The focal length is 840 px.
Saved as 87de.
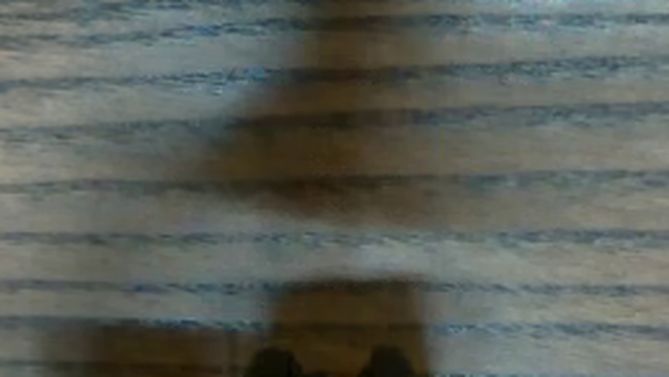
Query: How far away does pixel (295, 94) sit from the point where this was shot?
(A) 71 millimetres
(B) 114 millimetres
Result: B
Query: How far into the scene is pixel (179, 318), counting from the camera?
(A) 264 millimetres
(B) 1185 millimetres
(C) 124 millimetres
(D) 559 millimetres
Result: C
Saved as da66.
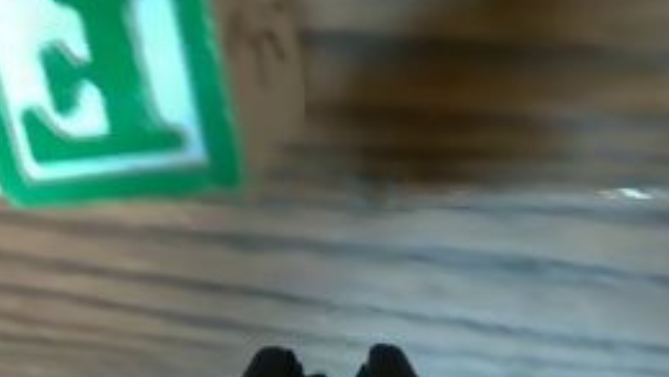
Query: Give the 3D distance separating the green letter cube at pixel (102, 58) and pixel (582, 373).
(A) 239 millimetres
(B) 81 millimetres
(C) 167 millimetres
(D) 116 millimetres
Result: B
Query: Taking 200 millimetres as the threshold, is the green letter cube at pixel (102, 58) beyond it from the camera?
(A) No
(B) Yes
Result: A
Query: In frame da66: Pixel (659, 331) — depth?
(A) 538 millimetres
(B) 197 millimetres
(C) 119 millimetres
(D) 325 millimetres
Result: C
